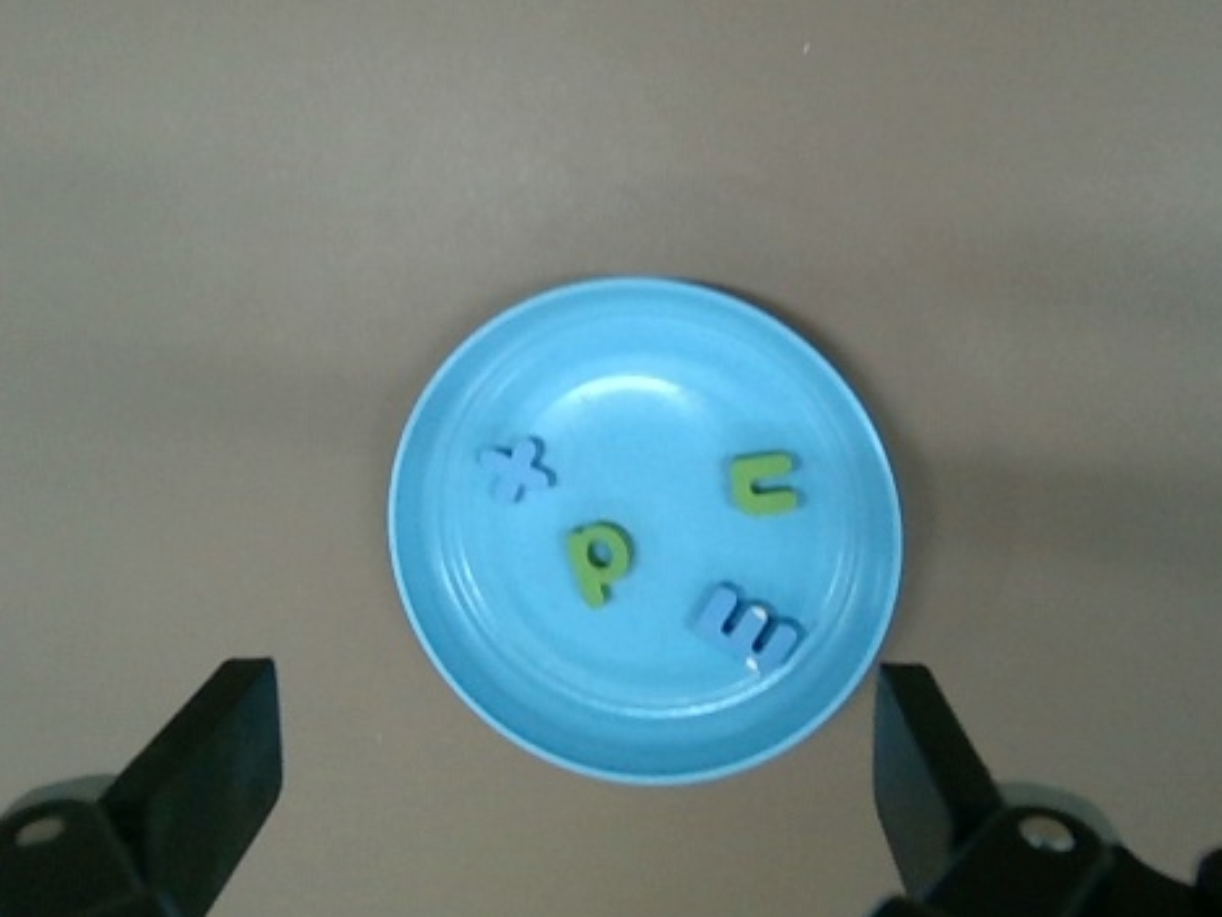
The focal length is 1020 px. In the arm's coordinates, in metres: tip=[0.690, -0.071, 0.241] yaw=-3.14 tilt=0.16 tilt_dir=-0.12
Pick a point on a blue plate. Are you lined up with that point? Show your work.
Blue plate: pixel (646, 536)
Where the gripper would land: (710, 453)
Offset right in the picture ~ -0.027 m
Offset up in the picture ~ -0.035 m
Picture right, in the arm's axes = (cos(yaw), sin(yaw)) = (cos(-3.14), sin(-3.14)) = (-1.000, -0.002)
Picture up, in the arm's axes = (-sin(yaw), cos(yaw)) = (0.002, -1.000)
Move = offset right * picture right + offset up * picture up = -0.027 * (-1.000, -0.002) + (-0.035) * (0.002, -1.000) = (0.027, 0.035) m
Goal = tip + move = (0.690, -0.071) + (0.027, 0.035) = (0.717, -0.036) m
Length of the move = sqrt(0.027**2 + 0.035**2) = 0.044 m
Lined up (within 0.02 m)? 0.044 >= 0.02, so no
